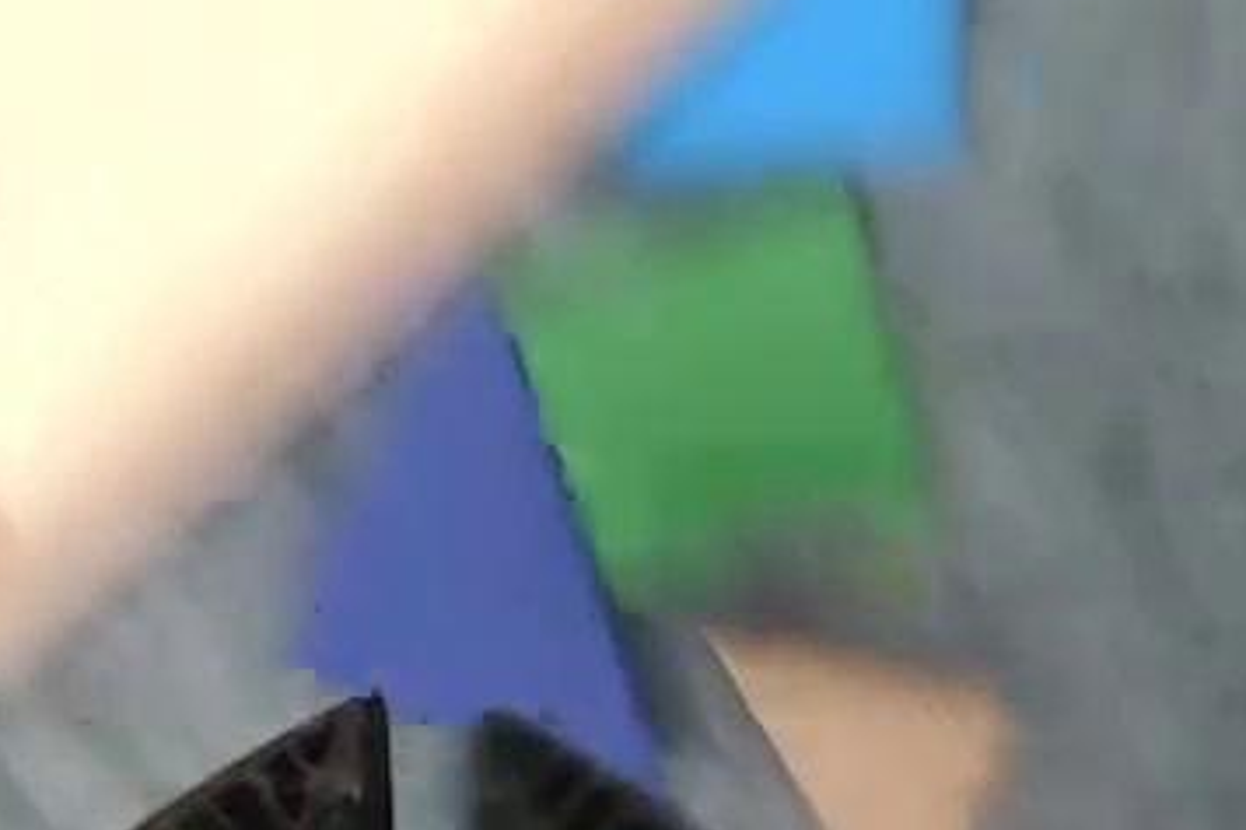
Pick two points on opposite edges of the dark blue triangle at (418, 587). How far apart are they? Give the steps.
Physical size ~ 3.0 cm
Edges: (305, 626), (580, 533)
Size in pixels = sqrt((580 - 305)**2 + (626 - 533)**2) = 290 px
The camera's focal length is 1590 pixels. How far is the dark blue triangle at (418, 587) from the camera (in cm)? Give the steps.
Depth = focal length * physical size / size in pixels = 1590 * 3.0 / 290 = 16.4 cm
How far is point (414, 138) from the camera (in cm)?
15.1
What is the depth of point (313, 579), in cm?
16.3
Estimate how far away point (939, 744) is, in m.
0.174
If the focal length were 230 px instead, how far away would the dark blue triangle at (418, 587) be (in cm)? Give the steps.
Depth = focal length * physical size / size in pixels = 230 * 3.0 / 290 = 2.4 cm
